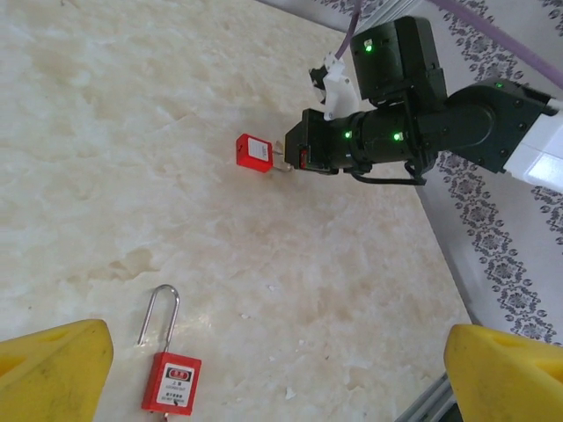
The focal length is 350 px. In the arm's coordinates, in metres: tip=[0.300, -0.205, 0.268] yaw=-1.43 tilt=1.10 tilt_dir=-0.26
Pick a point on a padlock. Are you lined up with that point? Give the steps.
Padlock: pixel (171, 382)
Going straight down, the gripper lands at: (81, 379)
Gap right in the picture ≈ 0.066 m
Gap up in the picture ≈ 0.000 m
Picture right, in the arm's axes = (cos(yaw), sin(yaw)) = (cos(-1.43), sin(-1.43)) = (0.140, -0.990)
Picture up, in the arm's axes = (-sin(yaw), cos(yaw)) = (0.990, 0.140)
Move = gap right × picture right + gap up × picture up = 0.066 × (0.140, -0.990) + 0.000 × (0.990, 0.140) = (0.009, -0.065) m
Target = tip + move = (0.300, -0.205) + (0.009, -0.065) = (0.309, -0.270) m
Distance to move = √(0.009² + (-0.065)²) = 0.066 m
Lined up (within 0.02 m)? 0.066 ≥ 0.02, so no
